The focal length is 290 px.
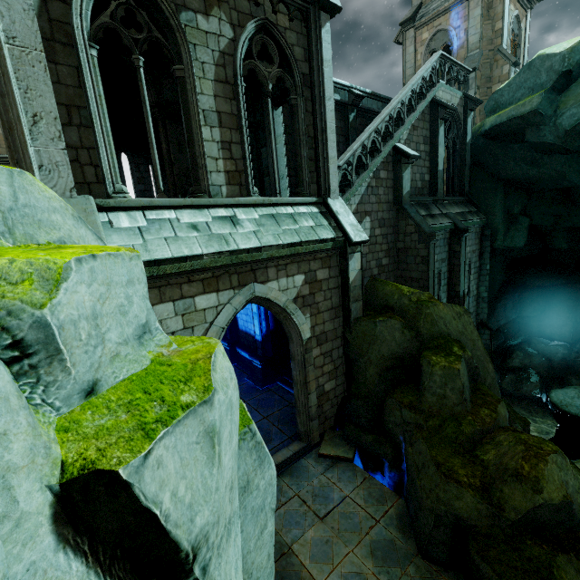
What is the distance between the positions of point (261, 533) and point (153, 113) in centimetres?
1065

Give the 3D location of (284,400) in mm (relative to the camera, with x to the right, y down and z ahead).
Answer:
(-233, 4349, 11453)

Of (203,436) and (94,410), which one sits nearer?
(94,410)

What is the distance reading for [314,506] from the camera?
23.5 feet

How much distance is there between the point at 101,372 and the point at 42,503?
2.77ft

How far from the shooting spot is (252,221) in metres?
7.27

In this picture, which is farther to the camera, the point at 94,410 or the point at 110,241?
the point at 110,241

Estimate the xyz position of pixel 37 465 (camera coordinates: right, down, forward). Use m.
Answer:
(-1.35, 0.94, 1.55)

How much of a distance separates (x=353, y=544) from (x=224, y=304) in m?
5.93

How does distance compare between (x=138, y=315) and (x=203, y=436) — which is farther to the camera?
(x=138, y=315)

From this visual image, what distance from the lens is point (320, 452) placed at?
8.60m

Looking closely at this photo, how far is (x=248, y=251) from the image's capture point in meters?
6.77

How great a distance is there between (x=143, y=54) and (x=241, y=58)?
306 cm

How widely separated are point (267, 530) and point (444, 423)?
177 inches

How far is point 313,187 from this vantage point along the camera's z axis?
8.99 meters

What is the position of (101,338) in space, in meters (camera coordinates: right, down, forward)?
(-1.47, 0.38, 2.26)

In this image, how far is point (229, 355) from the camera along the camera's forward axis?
49.4ft

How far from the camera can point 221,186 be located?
717 cm

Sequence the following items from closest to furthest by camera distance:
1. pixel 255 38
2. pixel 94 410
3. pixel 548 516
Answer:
1. pixel 94 410
2. pixel 548 516
3. pixel 255 38

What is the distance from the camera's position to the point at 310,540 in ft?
20.9

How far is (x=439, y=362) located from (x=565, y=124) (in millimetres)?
11081

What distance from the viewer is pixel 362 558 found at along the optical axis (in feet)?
19.6

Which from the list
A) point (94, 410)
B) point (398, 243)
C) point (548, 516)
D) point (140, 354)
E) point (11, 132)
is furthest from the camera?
point (398, 243)
